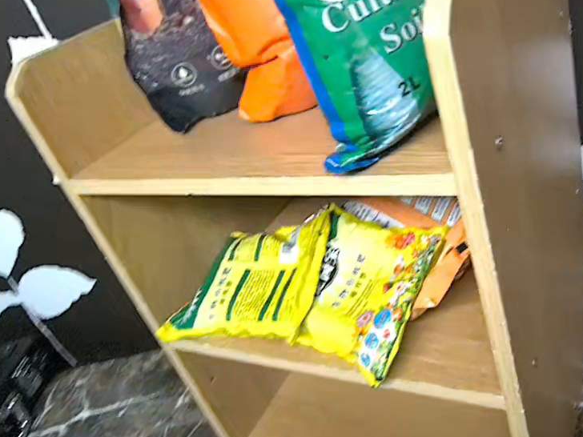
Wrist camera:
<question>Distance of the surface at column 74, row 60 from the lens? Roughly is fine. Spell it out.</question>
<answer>forty-three centimetres</answer>
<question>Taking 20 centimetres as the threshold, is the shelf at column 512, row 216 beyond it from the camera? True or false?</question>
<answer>true</answer>
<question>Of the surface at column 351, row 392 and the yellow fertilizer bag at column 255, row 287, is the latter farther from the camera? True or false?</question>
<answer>false</answer>
